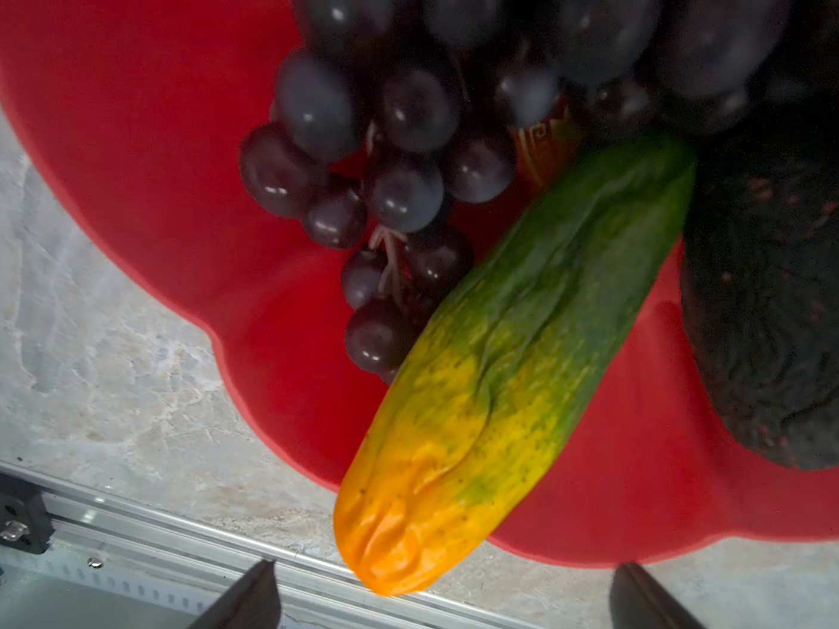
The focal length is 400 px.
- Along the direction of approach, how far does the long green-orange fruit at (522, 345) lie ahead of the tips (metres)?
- Around 0.015 metres forward.
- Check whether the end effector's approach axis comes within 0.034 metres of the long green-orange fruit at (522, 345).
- No
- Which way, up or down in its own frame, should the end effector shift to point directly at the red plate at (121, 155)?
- In the tool frame, the vertical direction toward the red plate at (121, 155) is up.
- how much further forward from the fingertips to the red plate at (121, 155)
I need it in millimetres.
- 34 millimetres.
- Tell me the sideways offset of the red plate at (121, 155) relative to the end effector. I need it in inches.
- 2.7 inches to the left, more or less.
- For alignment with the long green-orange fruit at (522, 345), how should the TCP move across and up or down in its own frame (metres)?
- Move 0.017 metres to the right and 0.051 metres up.
